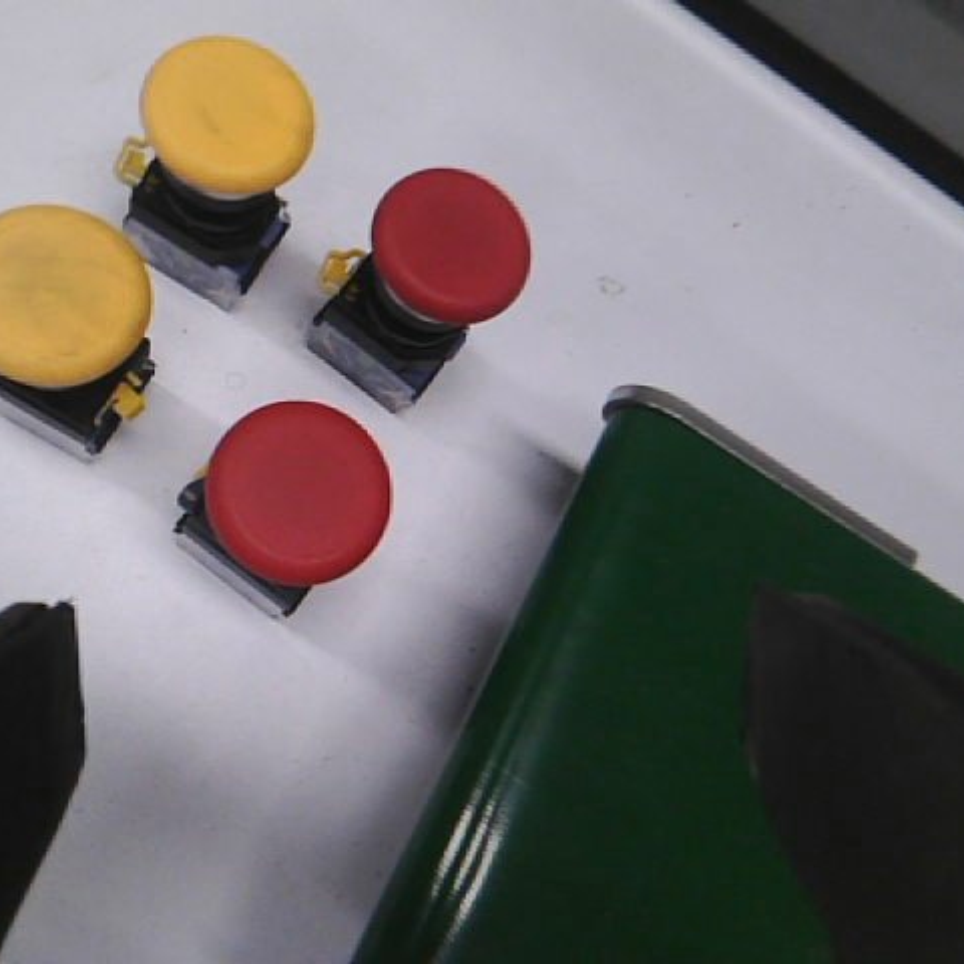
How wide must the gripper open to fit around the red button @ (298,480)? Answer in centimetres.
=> about 4 centimetres
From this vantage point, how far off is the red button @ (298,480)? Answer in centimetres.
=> about 20 centimetres
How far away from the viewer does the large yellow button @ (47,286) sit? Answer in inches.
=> about 8 inches
